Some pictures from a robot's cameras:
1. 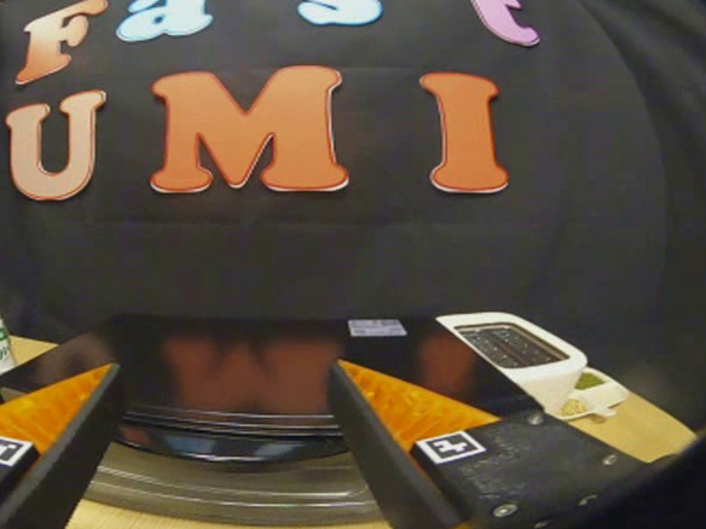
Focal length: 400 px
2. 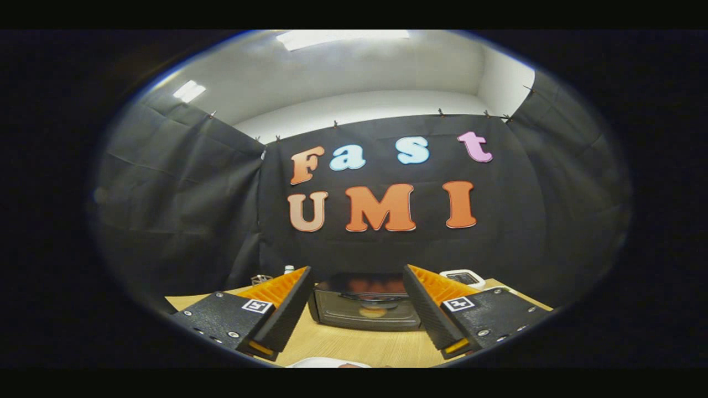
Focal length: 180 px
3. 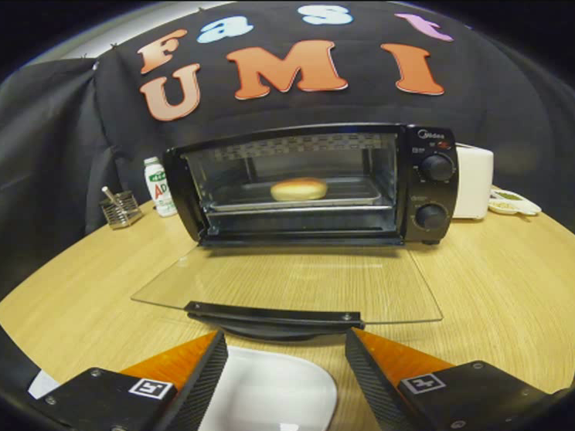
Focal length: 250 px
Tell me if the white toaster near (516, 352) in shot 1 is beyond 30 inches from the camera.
No.

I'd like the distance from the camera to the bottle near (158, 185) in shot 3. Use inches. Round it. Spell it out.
Twenty-five inches.

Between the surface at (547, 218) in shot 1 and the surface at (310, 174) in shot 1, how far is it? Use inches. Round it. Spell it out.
Twenty-one inches.

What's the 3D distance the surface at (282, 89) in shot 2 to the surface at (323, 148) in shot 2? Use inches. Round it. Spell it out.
Sixty-seven inches.

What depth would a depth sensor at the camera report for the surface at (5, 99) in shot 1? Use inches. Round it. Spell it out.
Twenty-five inches.

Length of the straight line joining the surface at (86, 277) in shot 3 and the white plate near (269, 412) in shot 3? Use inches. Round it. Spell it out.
Eighteen inches.

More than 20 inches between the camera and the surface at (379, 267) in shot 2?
Yes.

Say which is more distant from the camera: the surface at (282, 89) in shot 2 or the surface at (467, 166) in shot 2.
The surface at (282, 89) in shot 2.

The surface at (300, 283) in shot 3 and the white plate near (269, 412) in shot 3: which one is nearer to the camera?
The white plate near (269, 412) in shot 3.

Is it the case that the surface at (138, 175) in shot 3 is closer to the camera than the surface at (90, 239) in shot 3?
No.

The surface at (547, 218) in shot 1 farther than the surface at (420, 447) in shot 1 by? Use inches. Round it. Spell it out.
Twenty-eight inches.

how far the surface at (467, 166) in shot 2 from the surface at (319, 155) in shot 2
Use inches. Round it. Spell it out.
Thirty-eight inches.

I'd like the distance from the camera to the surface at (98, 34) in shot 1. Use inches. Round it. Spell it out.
Twenty-six inches.

